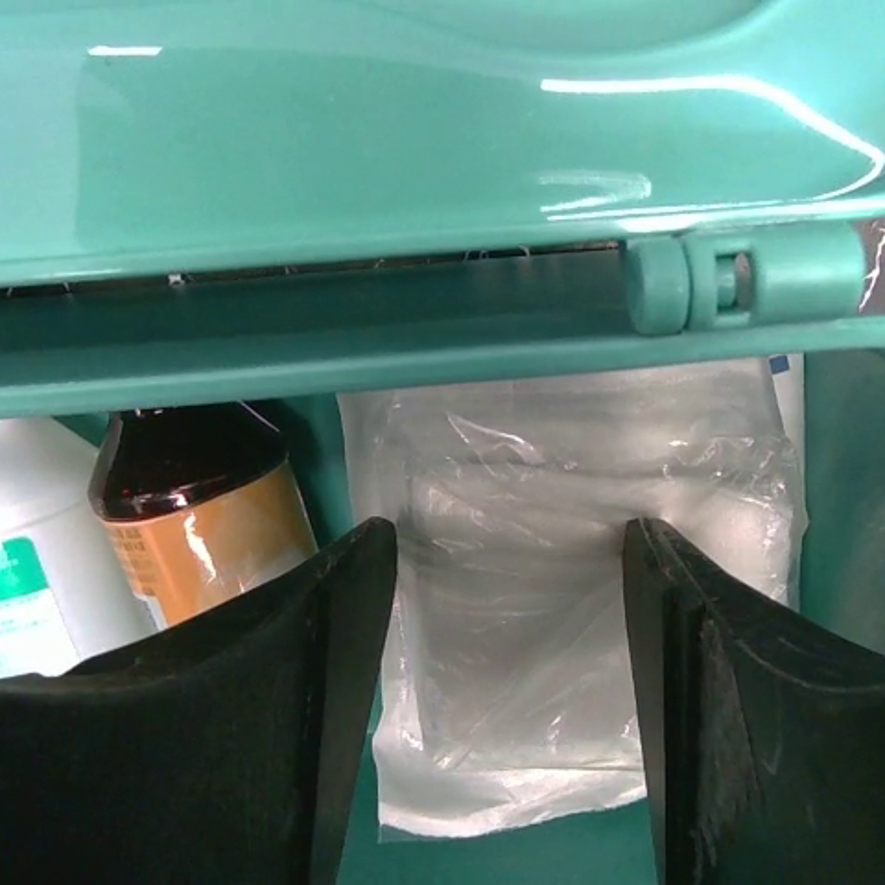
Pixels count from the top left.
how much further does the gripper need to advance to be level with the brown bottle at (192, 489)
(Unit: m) 0.012 metres
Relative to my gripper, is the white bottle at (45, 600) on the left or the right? Left
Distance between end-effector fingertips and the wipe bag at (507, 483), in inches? 0.5 inches
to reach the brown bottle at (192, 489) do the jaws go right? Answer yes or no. No
